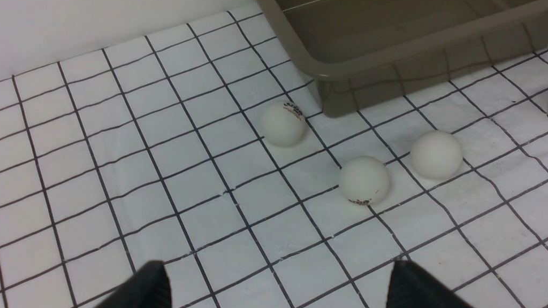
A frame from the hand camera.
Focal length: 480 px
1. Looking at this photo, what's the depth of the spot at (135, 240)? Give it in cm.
39.0 cm
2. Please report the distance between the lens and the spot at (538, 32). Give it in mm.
456 mm
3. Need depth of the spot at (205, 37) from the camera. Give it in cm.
53.6 cm
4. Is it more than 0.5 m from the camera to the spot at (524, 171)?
nope
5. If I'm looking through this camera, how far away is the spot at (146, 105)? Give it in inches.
18.9 in
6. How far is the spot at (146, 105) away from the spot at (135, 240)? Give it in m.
0.150 m
